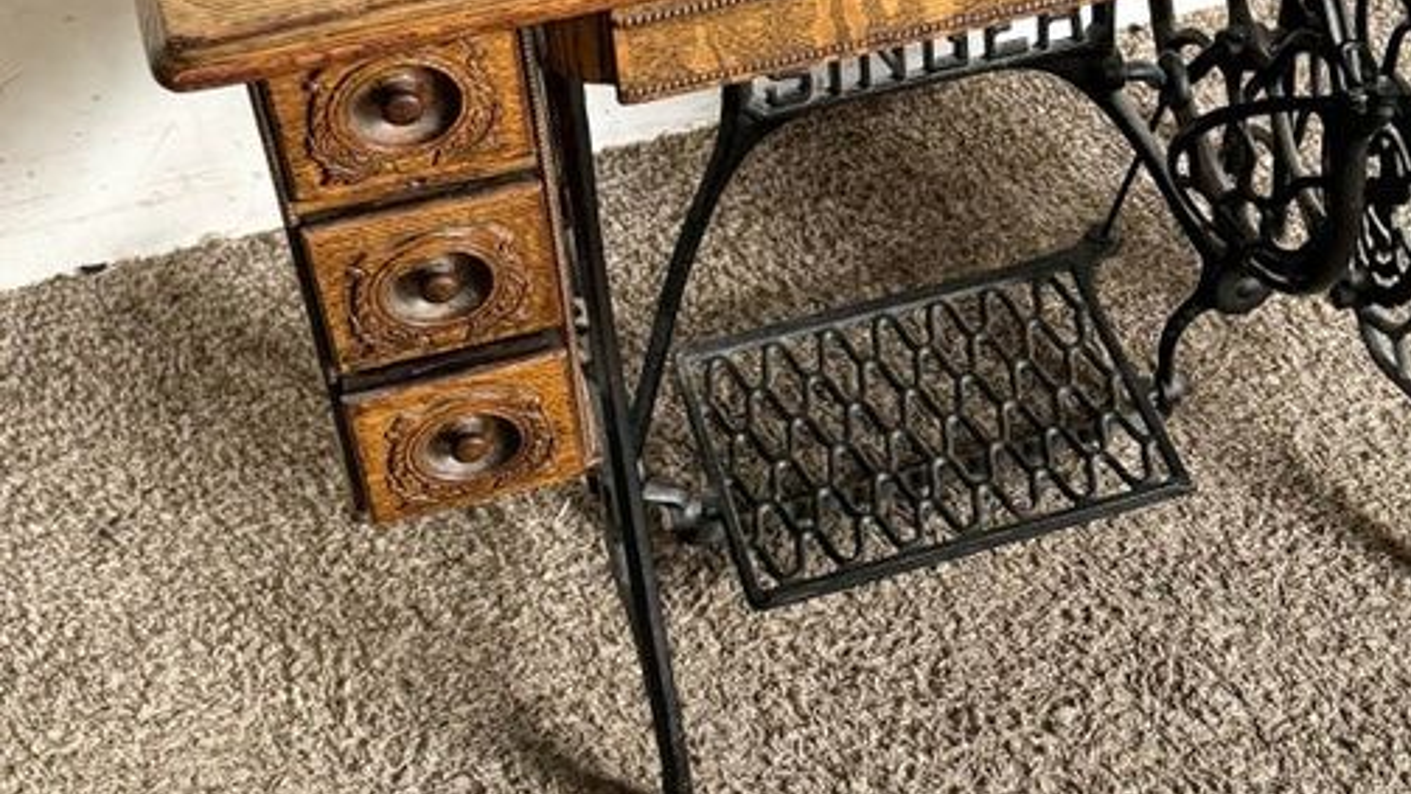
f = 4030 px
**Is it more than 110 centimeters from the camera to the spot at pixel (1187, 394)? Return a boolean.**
True

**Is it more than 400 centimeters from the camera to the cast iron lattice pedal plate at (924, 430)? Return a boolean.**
False

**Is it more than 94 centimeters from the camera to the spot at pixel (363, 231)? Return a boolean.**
True

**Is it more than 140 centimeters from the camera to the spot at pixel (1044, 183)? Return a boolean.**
True

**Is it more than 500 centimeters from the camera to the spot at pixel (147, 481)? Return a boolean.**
False

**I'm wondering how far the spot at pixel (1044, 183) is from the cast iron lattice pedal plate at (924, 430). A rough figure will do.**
0.26 meters

